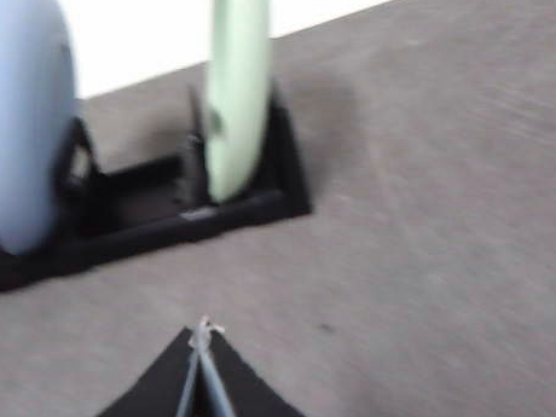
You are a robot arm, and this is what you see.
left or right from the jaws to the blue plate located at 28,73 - Left
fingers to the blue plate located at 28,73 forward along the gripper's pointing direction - 22.0 cm
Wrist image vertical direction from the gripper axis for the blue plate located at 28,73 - Up
